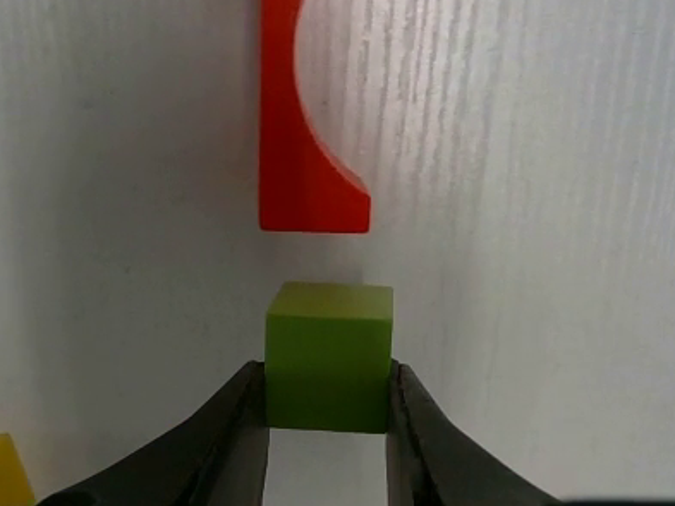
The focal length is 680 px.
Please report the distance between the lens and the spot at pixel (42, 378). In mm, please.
181
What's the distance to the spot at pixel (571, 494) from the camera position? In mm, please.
201
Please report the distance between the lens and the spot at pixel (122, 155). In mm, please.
167
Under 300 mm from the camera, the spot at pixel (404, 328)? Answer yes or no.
yes
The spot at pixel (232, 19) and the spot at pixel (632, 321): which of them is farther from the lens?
spot at pixel (632, 321)
